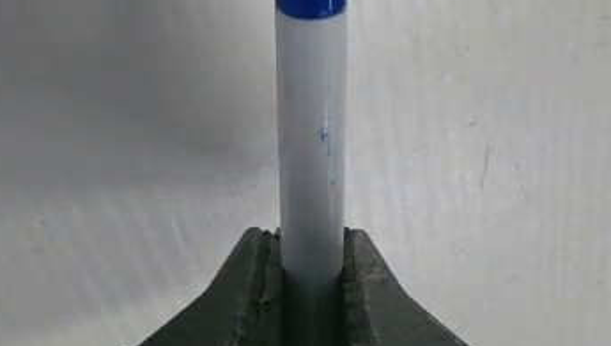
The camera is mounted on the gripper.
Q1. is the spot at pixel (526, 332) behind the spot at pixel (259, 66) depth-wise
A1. yep

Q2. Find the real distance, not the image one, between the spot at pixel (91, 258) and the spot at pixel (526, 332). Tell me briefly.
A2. 127 millimeters

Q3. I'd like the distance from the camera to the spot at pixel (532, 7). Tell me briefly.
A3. 159 millimeters.

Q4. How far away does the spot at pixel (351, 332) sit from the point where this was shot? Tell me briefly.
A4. It's roughly 95 millimeters from the lens.

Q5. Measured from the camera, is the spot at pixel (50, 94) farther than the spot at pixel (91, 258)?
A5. nope

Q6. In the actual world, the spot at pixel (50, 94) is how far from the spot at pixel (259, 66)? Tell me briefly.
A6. Somewhere around 40 millimeters.

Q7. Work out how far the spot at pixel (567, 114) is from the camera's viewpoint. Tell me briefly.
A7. Roughly 179 millimeters.

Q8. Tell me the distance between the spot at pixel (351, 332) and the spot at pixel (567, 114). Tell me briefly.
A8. Straight line: 106 millimeters.

